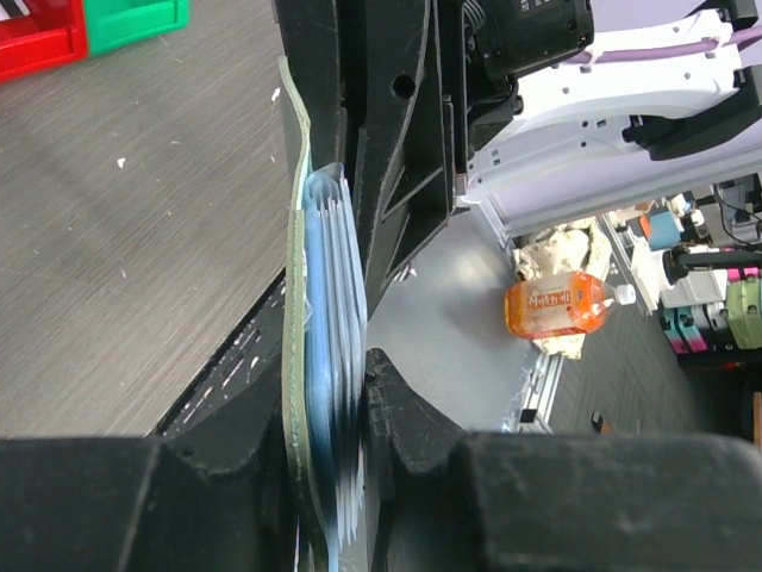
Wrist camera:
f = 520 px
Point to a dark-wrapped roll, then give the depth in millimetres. I'd need a view that shows the dark-wrapped roll, and this one doesn't.
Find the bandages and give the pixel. This photo doesn't show any bandages.
